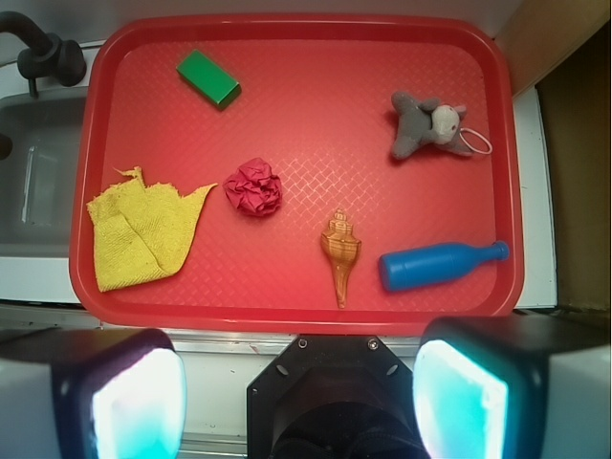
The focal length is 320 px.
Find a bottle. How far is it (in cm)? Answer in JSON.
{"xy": [438, 263], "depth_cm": 26.3}
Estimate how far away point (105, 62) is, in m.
0.308
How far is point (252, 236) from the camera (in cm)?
29.3
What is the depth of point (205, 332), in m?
0.285
